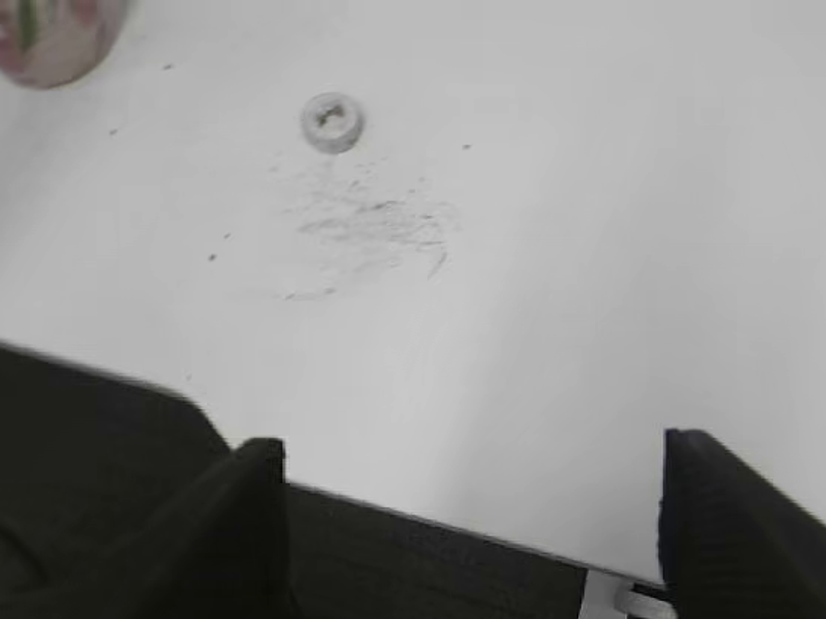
Let's figure out how wide the cap is. Give it in inches.
1.2 inches

How far off is the cap from whoever took this picture, in inches?
14.9 inches

